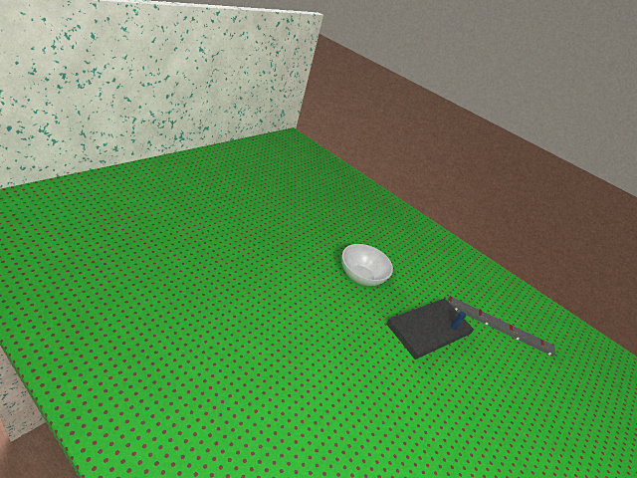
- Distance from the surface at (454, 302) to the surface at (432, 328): 113 mm
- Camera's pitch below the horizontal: 37°
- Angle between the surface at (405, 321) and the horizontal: 0°
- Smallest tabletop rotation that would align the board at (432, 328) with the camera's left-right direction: 32°
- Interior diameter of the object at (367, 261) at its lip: 100 mm
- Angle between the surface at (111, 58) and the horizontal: 90°
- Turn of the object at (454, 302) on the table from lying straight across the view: 23°
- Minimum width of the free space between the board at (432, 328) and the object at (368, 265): 70 mm
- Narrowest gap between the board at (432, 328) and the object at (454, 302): 7 mm
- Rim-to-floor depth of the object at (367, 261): 38 mm
